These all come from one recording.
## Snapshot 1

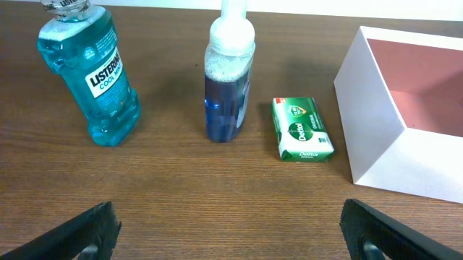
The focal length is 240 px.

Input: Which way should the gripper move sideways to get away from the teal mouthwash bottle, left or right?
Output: Right
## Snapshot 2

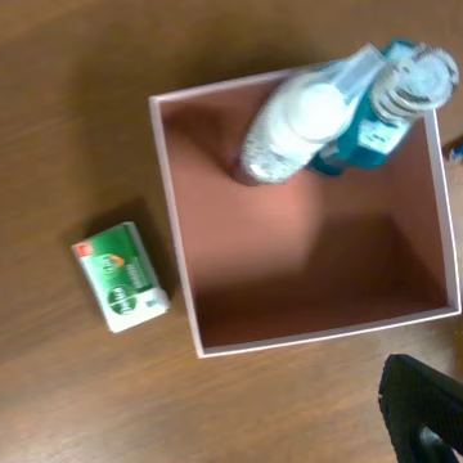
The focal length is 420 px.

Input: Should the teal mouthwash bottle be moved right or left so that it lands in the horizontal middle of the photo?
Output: Left
